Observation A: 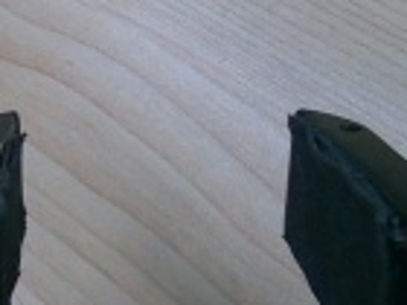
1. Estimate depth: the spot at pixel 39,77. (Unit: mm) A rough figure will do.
About 176 millimetres.
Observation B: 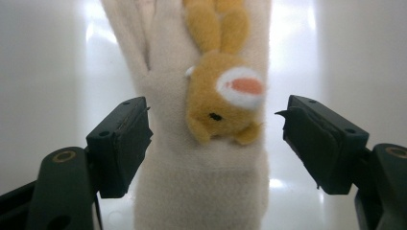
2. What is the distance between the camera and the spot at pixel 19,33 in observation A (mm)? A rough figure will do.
About 183 millimetres.
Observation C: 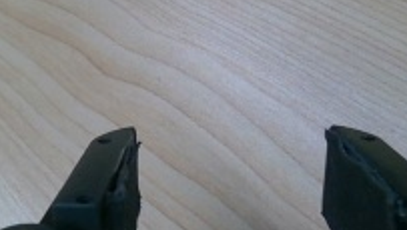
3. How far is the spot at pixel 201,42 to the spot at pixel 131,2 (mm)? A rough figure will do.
About 43 millimetres.
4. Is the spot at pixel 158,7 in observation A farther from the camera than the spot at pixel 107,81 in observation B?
Yes.
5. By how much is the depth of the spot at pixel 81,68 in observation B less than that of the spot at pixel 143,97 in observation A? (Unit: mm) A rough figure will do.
26 millimetres.
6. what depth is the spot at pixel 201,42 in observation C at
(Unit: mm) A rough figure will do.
About 180 millimetres.
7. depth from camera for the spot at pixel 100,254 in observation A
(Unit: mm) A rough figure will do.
About 155 millimetres.
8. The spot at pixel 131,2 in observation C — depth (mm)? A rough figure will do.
About 198 millimetres.
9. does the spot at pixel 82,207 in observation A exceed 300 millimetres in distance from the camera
No.
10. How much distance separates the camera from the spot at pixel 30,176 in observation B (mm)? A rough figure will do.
About 140 millimetres.
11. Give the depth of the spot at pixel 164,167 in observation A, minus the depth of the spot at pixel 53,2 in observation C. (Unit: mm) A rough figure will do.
-46 millimetres.
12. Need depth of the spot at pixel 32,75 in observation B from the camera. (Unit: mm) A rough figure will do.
About 141 millimetres.
